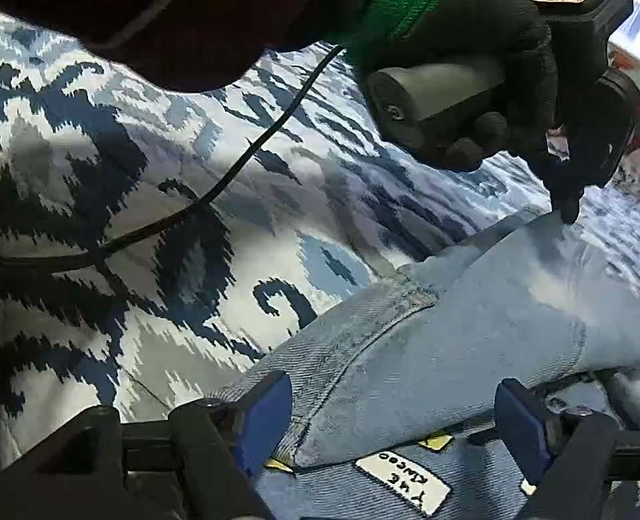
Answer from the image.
- Depth to the surface at <229, 180>, please. Tell me briefly.
- It's about 0.251 m away.
- Tell me the distance from the viewpoint to the surface at <135, 433>. Tell me briefly.
- Roughly 0.080 m from the viewpoint.
- From the camera, how far is the surface at <59, 141>? Tell me briefly.
- The camera is 0.216 m from the surface at <59, 141>.
